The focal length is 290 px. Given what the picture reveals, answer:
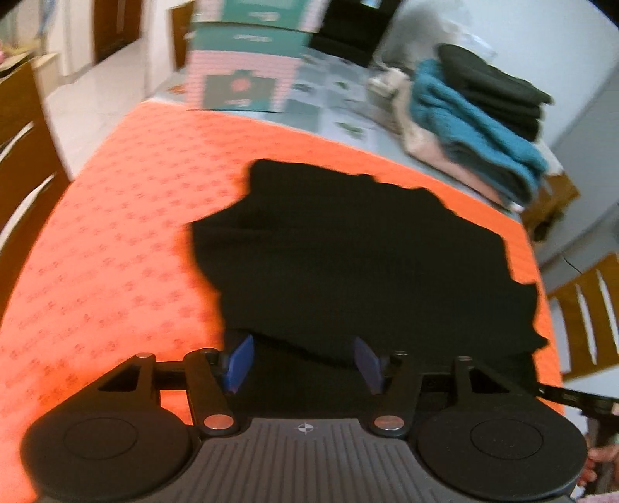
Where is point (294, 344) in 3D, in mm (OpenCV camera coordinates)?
(-9, 61, 235)

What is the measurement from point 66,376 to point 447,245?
0.462 metres

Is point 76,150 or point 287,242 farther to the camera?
point 76,150

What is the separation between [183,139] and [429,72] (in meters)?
0.470

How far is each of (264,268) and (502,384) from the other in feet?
0.721

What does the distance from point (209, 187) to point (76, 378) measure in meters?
0.246

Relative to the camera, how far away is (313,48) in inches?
26.73

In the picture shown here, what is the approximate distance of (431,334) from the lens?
285 millimetres

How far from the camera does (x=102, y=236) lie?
0.242 m

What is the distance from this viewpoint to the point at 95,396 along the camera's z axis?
0.188ft

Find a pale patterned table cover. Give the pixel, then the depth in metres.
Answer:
(341, 97), 0.532 metres

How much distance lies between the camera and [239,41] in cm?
29.5

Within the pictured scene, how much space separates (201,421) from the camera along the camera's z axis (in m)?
0.060

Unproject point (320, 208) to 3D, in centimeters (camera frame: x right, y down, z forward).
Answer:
(1.7, -6.7, 31.2)

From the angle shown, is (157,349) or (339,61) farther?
(339,61)

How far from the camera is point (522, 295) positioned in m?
0.350

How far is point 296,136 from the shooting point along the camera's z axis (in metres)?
0.407
